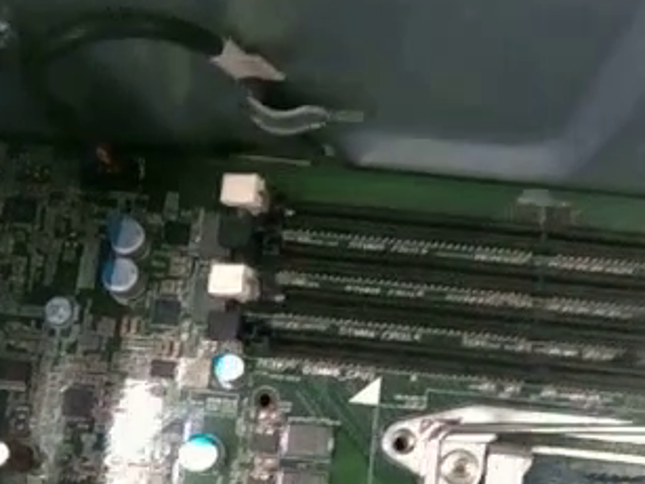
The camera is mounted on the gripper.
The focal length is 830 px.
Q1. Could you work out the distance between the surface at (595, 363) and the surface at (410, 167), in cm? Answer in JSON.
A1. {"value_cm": 6.3}

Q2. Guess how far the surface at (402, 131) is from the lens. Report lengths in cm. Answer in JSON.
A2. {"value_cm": 19.4}

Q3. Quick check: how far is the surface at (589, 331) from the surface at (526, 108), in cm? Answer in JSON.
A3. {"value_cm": 5.4}

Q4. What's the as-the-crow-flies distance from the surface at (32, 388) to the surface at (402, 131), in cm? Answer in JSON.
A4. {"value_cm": 10.4}

